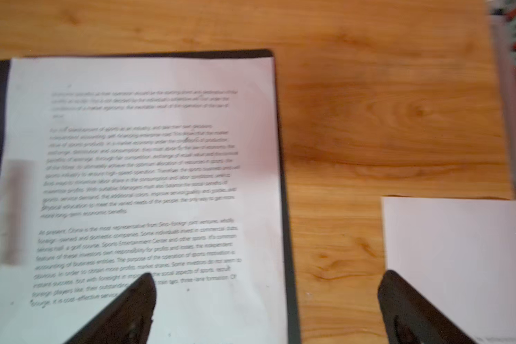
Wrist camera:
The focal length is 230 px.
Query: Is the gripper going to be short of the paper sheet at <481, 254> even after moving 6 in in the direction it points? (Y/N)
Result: N
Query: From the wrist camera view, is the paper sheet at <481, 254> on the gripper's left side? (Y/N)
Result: N
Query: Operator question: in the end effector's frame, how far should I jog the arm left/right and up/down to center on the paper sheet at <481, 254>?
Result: right by 7.2 in; down by 3.0 in
